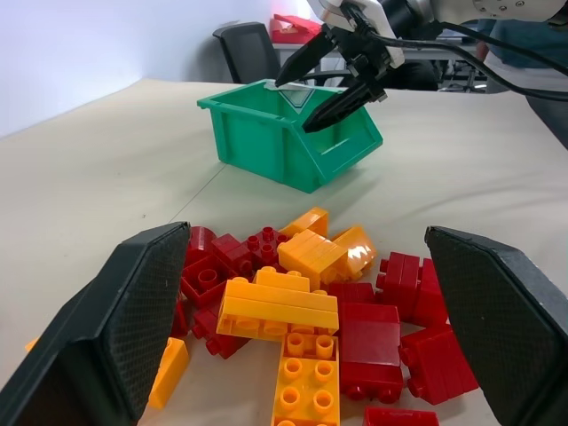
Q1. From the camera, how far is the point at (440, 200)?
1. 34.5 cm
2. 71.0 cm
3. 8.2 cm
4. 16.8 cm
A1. 1.

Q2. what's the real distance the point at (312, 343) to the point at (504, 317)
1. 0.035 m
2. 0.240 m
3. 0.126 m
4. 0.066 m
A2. 3.

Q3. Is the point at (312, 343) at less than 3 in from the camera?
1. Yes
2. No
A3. 2.

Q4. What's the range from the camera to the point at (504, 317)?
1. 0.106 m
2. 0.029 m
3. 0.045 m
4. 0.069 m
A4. 4.

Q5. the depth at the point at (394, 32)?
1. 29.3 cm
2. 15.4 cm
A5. 1.

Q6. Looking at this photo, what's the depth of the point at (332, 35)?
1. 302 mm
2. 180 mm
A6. 1.

